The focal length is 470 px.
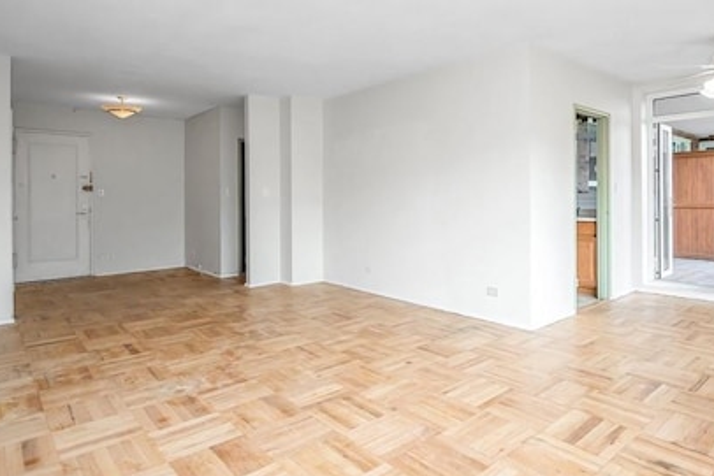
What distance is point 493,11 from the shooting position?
3174 millimetres

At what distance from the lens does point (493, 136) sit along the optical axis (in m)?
4.20

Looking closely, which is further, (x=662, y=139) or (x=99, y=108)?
(x=99, y=108)

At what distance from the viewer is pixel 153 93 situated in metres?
6.34

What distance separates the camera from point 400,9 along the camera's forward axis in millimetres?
3232

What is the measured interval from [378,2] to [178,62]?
100 inches

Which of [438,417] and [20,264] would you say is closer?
[438,417]

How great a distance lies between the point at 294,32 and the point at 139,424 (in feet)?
9.63

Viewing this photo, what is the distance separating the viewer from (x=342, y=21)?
3.54m

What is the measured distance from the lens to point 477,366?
3.24 meters

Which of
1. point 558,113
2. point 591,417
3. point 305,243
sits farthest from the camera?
point 305,243

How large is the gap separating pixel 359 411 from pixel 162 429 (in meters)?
0.99

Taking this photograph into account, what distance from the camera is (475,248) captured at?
4.45 metres

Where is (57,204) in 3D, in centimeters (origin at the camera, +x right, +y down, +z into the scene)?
(-426, -52, 742)

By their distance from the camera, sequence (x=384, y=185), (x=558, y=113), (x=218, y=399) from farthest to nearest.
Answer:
(x=384, y=185), (x=558, y=113), (x=218, y=399)

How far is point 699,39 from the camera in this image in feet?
11.7

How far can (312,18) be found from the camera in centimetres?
350

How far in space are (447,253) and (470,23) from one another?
2239 millimetres

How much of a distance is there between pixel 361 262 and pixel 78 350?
9.88 ft

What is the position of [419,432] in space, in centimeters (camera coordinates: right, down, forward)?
(32, 96, 239)

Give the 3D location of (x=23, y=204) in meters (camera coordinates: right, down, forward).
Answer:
(-4.54, -0.50, 7.17)

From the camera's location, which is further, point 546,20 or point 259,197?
point 259,197

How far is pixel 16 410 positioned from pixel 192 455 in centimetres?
128
